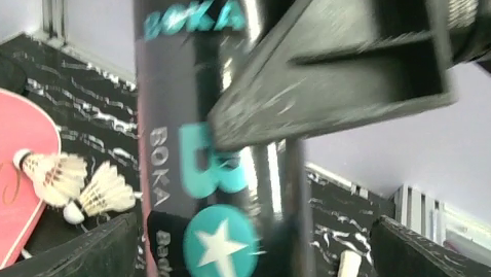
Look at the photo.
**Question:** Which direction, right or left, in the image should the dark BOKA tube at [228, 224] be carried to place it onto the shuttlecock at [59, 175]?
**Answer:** left

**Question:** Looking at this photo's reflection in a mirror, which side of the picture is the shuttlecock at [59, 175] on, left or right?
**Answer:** right

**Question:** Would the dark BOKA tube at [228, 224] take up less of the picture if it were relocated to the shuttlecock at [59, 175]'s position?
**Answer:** yes

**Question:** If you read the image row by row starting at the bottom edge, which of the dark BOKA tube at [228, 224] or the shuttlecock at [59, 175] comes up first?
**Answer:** the dark BOKA tube

